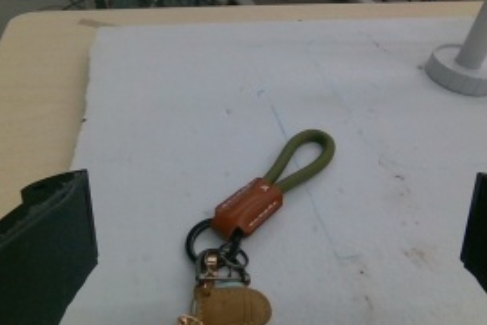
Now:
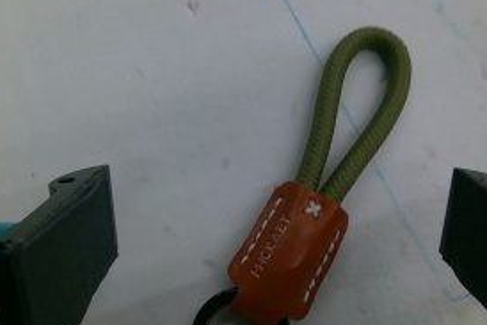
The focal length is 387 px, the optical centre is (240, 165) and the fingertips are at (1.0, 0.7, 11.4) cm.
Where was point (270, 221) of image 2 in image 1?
[241, 191]
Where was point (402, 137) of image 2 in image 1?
[326, 181]
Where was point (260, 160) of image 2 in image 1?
[245, 176]
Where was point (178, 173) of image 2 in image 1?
[201, 173]
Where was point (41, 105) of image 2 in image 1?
[143, 135]
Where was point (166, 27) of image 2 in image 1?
[213, 117]
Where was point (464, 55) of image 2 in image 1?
[369, 153]
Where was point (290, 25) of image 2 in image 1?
[276, 126]
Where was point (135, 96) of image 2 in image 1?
[189, 139]
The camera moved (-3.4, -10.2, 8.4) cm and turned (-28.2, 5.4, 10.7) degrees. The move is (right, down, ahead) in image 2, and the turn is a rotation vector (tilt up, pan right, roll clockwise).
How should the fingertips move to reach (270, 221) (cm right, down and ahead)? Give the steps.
Same point in image 1: (241, 191)
Lens distortion: small
Corrected for the turn = (241, 191) rotated by (28.2, -5.4, -10.7) degrees = (188, -6)
Parallax in y = -6 - 221 = -227 px
Pixels from centre = -6 - 165 = -171 px
Depth = (focal length * move down - pixels from centre * move ahead) / parallax = (387 * (-10.2) - (-171) * 8.4) / (-227) = (-3947.4 - (-1436.4)) / (-227) = -2511 / (-227) = 11.1 cm
Right of the camera = (x - centre x) * depth / focal length = (270 - 240) * 11.1 / 387 = 0.9 cm
Down from the camera = (y - centre y) * depth / focal length = (221 - 165) * 11.1 / 387 = 1.6 cm
From the fingertips = (right, down, depth) - fingertips = (0.9, 1.6, 11.1) - (1.0, 0.7, 11.4) = (-0.1, 0.9, -0.3) cm
If I closed now, would that point be between the fingertips? yes
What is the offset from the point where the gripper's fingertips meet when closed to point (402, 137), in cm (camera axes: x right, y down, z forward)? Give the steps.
Same point in image 1: (326, 181)
Lens distortion: small
Corrected for the turn = (326, 181) rotated by (28.2, -5.4, -10.7) degrees = (278, -35)
Parallax in y = -35 - 137 = -172 px
Pixels from centre = -35 - 165 = -200 px
Depth = (focal length * move down - pixels from centre * move ahead) / parallax = (387 * (-10.2) - (-200) * 8.4) / (-172) = (-3947.4 - (-1680)) / (-172) = -2267.4 / (-172) = 13.2 cm
Right of the camera = (x - centre x) * depth / focal length = (402 - 240) * 13.2 / 387 = 5.5 cm
Down from the camera = (y - centre y) * depth / focal length = (137 - 165) * 13.2 / 387 = -1.0 cm
From the fingertips = (right, down, depth) - fingertips = (5.5, -1.0, 13.2) - (1.0, 0.7, 11.4) = (4.5, -1.7, 1.8) cm
If I closed now, would that point be between the fingertips? no
